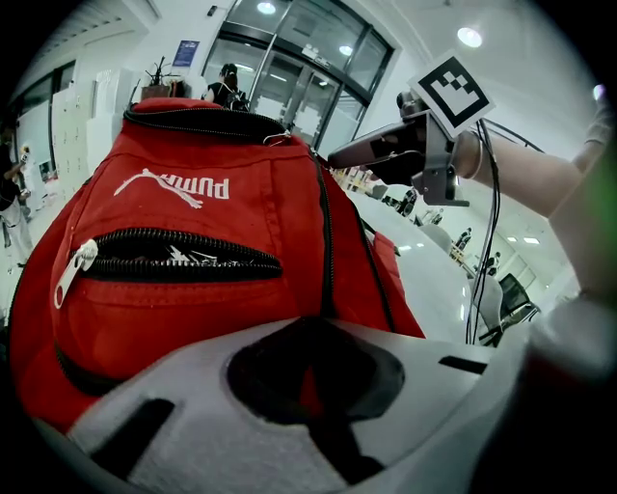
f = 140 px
Camera-wise, the surface at column 392, row 252 or the surface at column 325, row 134, which is closer?
It looks like the surface at column 392, row 252 is nearer.
From this vantage point, how far off is the surface at column 295, row 129?
Roughly 255 cm.
Okay, the surface at column 316, row 128 versus the surface at column 433, row 236: which one's closer to the camera?
Looks like the surface at column 433, row 236.
The surface at column 436, row 229 or the surface at column 372, row 210, which one's closer?
It looks like the surface at column 372, row 210 is nearer.
What's the length of the vector from the surface at column 325, row 134 to the surface at column 392, row 252?
Close to 368 cm.
distance from the surface at column 372, row 210 to the surface at column 316, row 128?
Roughly 325 cm.
